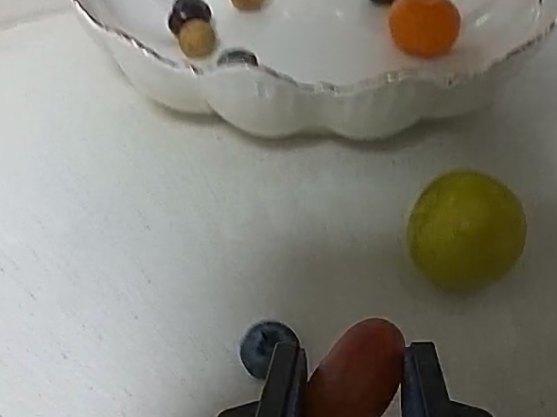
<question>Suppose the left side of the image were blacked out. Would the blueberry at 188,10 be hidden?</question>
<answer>yes</answer>
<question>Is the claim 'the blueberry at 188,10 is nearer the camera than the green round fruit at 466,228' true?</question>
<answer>no</answer>
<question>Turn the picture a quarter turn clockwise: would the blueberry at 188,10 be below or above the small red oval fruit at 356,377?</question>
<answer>above</answer>
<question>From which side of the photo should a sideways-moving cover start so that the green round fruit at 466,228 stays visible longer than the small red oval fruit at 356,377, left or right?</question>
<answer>left</answer>
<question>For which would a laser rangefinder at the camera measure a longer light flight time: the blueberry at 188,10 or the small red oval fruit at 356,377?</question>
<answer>the blueberry</answer>
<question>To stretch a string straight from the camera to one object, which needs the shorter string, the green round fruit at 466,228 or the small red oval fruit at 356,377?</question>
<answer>the small red oval fruit</answer>
